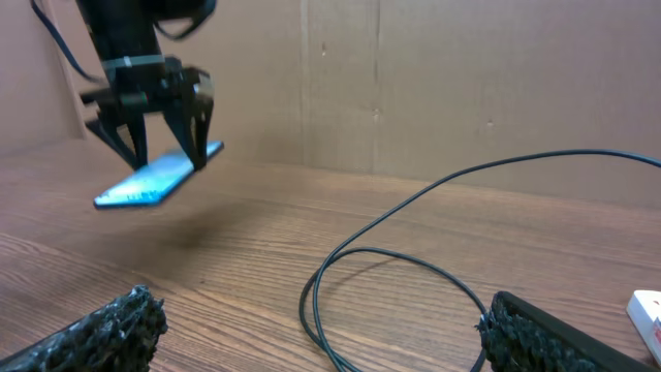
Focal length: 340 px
Suppose the white adapter at (643, 309) gets bumped leftward in the photo. Does that move it toward the centre?
Yes.
Which side of the white adapter at (643, 309) needs a block so the phone at (146, 189) can't slide sideways into it, right or left, from the camera's view?
Left.
If this image were a map with north pointing down, which of the white adapter at (643, 309) or the phone at (146, 189) would lie further north?
The white adapter.
